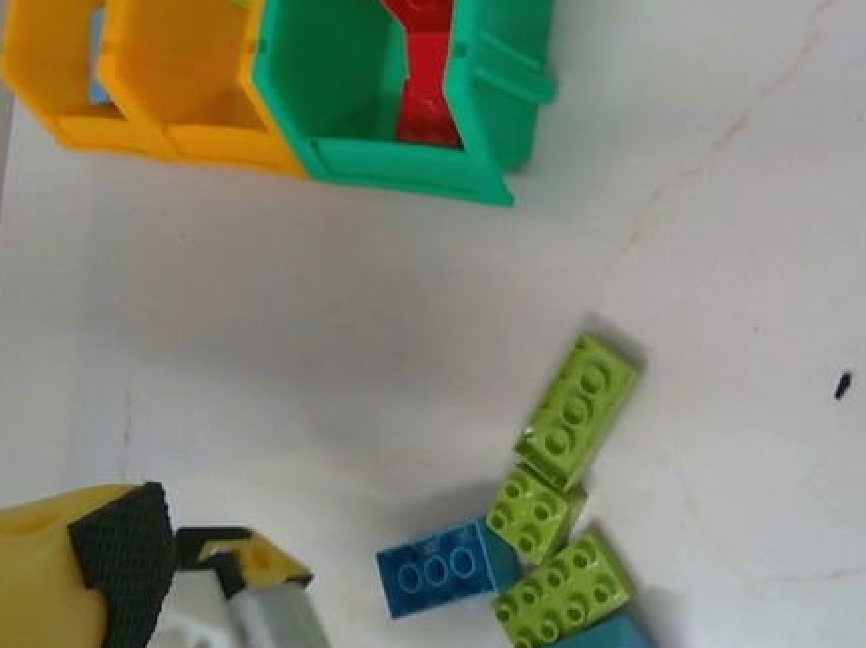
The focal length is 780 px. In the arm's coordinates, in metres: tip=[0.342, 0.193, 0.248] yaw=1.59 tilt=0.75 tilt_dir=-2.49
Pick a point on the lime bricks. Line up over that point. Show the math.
Lime bricks: pixel (581, 407)
Going straight down, the gripper lands at: (844, 401)
Gap right in the picture ≈ -0.108 m
Gap up in the picture ≈ -0.007 m
Picture right, in the arm's axes = (cos(yaw), sin(yaw)) = (cos(1.59), sin(1.59)) = (-0.019, 1.000)
Picture up, in the arm's axes = (-sin(yaw), cos(yaw)) = (-1.000, -0.019)
Move = gap right * picture right + gap up * picture up = -0.108 * (-0.019, 1.000) + (-0.007) * (-1.000, -0.019) = (0.009, -0.108) m
New position = tip + move = (0.342, 0.193) + (0.009, -0.108) = (0.351, 0.085) m
Distance to move = sqrt(0.009^2 + (-0.108)^2) = 0.108 m
Lined up before moving (within 0.02 m)? 0.108 >= 0.02, so no
